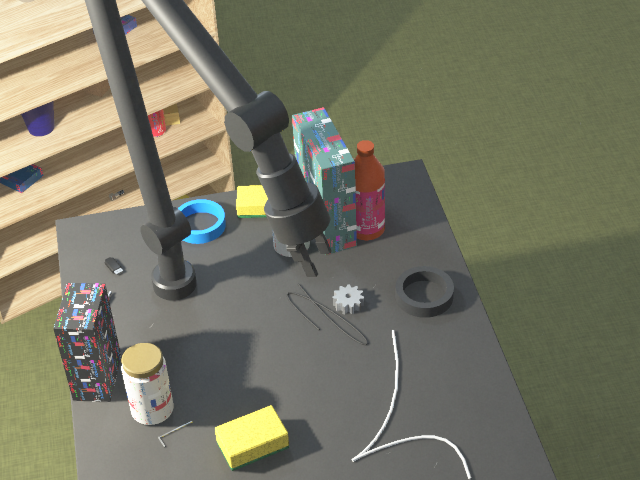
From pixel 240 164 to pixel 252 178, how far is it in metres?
0.07

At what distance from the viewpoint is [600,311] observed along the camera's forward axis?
124.01 inches

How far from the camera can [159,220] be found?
2.10 m

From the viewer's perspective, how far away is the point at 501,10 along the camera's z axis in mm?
4123

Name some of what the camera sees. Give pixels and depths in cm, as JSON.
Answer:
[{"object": "box", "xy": [88, 341], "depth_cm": 195.0}]

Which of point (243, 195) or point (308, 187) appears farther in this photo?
point (243, 195)

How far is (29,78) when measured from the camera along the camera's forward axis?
2.94 m

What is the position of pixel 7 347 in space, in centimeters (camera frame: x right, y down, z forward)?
(-77.8, 26.7, 313.6)

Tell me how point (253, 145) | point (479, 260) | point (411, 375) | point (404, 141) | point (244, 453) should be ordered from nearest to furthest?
1. point (253, 145)
2. point (244, 453)
3. point (411, 375)
4. point (479, 260)
5. point (404, 141)

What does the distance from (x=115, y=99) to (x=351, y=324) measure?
552 mm

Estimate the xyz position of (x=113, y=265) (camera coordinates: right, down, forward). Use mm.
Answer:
(-371, 46, 2266)

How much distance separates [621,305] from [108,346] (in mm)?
1576

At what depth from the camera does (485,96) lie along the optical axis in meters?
3.80

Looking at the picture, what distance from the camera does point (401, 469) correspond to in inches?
76.16

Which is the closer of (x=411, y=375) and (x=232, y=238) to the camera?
(x=411, y=375)

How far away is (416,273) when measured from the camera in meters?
2.21

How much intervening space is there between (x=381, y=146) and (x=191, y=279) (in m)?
1.54

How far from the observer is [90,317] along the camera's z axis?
6.389 feet
